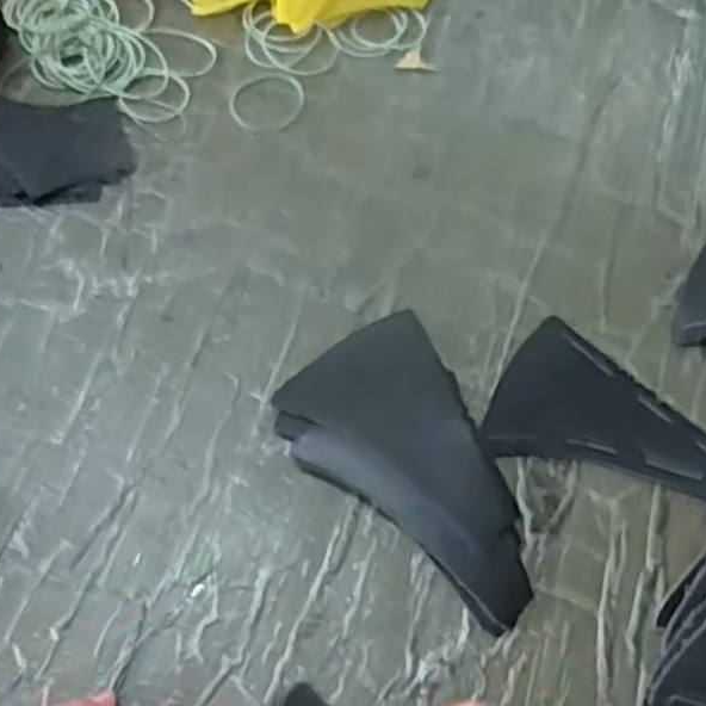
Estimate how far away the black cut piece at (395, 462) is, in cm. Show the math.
Edge pixels: (328, 348), (510, 629)
Actual size: about 16.1 cm
Size in the image = sqrt((510 - 328)^2 + (629 - 348)^2) = 335 px
Focal length: about 880 px
Depth = focal length * actual size / size in the image = 880 * 16.1 / 335 = 42.3 cm
